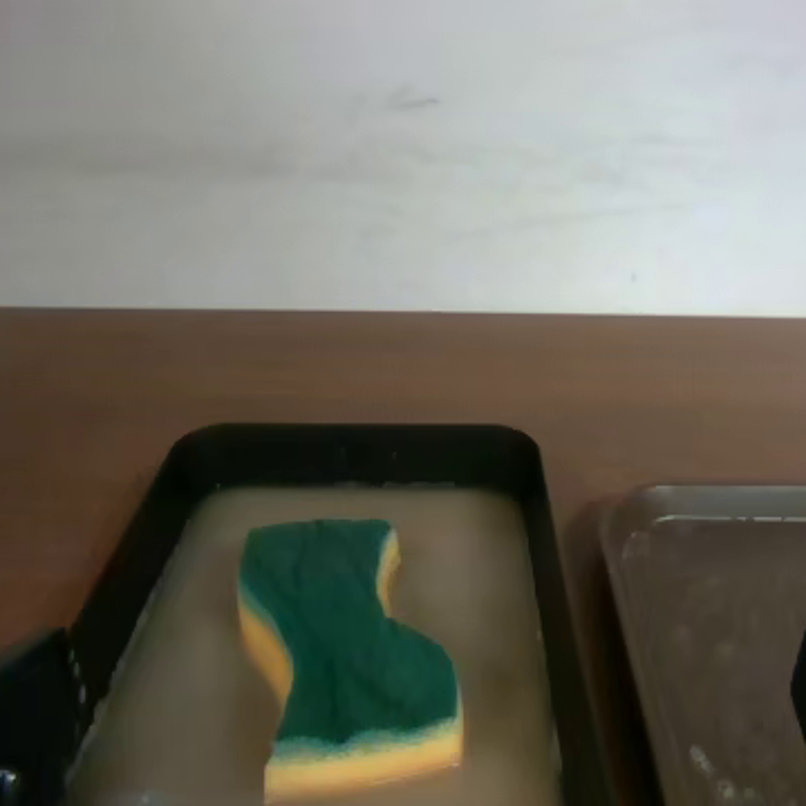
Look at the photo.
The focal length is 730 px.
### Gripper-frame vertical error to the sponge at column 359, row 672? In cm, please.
13.1 cm down.

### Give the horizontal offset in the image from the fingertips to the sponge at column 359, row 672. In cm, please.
3.0 cm left.

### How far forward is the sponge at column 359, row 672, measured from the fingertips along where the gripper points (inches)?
4.8 in.

